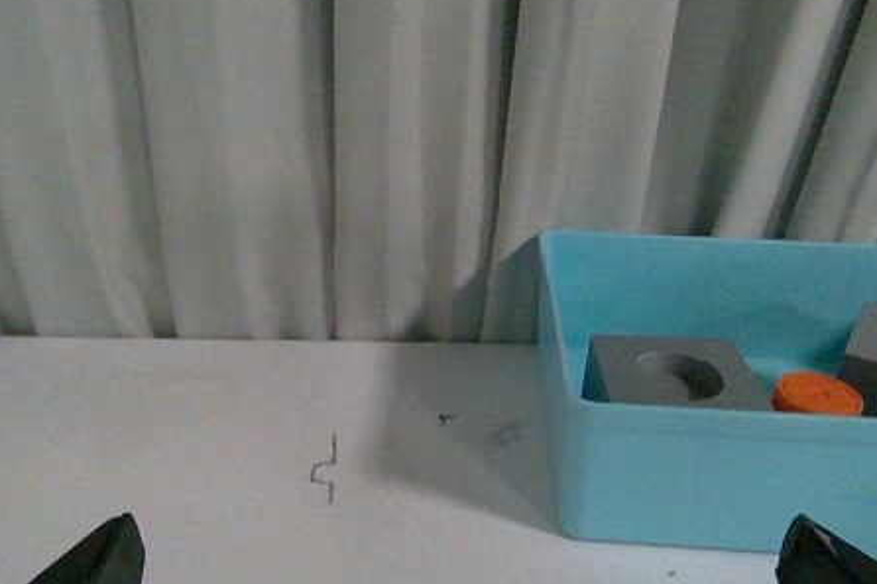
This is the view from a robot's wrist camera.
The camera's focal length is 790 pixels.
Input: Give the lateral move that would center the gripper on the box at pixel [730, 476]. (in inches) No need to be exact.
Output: 7 in to the right
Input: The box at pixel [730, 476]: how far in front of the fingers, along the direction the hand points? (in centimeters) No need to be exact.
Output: 25 cm
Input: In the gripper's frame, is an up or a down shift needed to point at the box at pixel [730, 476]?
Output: down
